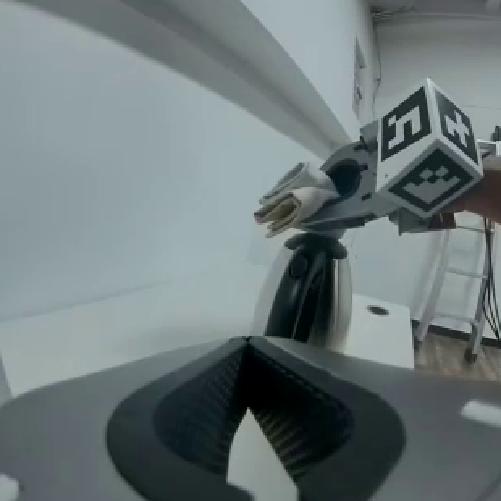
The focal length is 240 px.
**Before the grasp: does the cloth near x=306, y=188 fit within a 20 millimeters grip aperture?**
no

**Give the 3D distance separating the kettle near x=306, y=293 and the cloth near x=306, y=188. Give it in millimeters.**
113 millimeters

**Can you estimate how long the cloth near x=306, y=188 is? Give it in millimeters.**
94 millimeters

